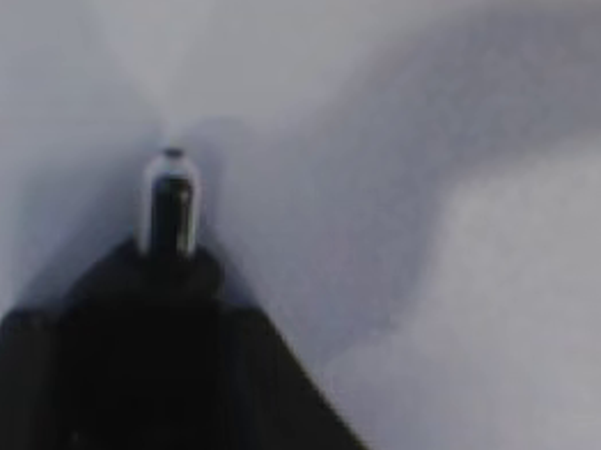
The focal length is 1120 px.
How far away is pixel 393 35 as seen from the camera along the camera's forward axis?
0.10 meters

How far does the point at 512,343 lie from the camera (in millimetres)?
120

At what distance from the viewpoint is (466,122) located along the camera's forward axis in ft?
0.35

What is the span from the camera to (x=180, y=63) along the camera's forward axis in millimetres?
102

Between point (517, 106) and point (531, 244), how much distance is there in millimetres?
15

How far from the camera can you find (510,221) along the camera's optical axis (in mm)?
113

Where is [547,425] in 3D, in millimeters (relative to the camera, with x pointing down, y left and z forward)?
(20, -25, 125)

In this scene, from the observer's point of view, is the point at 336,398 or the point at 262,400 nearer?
the point at 262,400

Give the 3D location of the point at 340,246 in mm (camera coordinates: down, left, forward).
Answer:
(2, -4, 113)

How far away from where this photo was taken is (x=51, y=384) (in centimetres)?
10.0

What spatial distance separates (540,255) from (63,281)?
47 millimetres

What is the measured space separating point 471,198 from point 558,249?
10mm

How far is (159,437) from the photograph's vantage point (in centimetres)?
11.1

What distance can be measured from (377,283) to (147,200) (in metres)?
0.03

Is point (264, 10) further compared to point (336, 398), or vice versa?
point (336, 398)

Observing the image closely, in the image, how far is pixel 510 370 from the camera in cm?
12.2

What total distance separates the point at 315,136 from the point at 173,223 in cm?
1.6

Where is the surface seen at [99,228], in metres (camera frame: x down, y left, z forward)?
(0.000, 0.020, 0.109)

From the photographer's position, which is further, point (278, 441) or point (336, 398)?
point (336, 398)

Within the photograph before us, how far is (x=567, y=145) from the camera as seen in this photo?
110mm
